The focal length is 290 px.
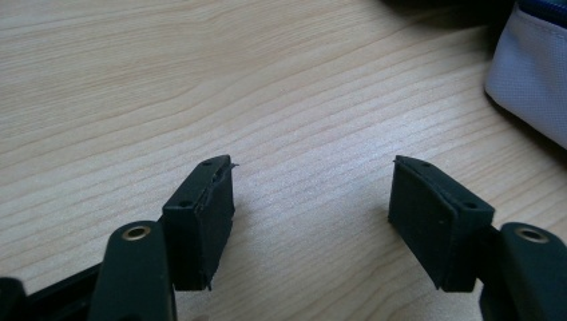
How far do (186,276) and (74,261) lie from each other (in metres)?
0.057

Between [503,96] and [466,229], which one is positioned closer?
[466,229]

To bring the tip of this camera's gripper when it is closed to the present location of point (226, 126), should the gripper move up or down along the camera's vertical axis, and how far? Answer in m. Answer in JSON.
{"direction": "up", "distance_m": 0.022}

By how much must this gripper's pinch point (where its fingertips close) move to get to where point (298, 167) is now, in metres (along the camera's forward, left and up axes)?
(0.003, 0.003, 0.005)

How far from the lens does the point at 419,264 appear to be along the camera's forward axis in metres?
0.098

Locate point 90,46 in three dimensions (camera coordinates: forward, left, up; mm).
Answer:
(154, 103, 61)

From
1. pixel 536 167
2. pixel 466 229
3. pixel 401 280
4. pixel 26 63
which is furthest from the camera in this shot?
pixel 26 63

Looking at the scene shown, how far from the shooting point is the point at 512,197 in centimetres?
11.0

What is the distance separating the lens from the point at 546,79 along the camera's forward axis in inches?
4.39

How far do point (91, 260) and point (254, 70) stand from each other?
0.105 m

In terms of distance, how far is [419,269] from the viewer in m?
0.097

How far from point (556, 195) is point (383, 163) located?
66 mm

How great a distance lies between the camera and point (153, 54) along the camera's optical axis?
0.495 ft

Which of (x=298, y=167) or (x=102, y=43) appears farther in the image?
(x=102, y=43)

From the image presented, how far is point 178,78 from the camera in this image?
0.142 m

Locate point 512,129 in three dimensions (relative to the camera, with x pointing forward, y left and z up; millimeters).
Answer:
(126, -100, 14)

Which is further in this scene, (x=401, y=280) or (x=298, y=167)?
(x=298, y=167)

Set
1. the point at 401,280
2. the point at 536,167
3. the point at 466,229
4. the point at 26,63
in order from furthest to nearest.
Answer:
the point at 26,63 > the point at 536,167 > the point at 401,280 > the point at 466,229

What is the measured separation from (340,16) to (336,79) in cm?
5.1

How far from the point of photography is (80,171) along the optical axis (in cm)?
11.6

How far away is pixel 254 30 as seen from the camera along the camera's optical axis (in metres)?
0.161

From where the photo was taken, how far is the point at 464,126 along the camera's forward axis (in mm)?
127

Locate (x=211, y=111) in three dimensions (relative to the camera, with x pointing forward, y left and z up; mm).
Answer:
(131, 32, 22)

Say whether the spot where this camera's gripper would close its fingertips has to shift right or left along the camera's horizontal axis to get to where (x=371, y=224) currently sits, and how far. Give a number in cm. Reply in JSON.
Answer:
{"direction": "right", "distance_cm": 2.2}

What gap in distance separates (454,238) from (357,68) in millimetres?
104

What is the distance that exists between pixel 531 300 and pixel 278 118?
102mm

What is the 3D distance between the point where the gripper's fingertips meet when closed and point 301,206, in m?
0.011
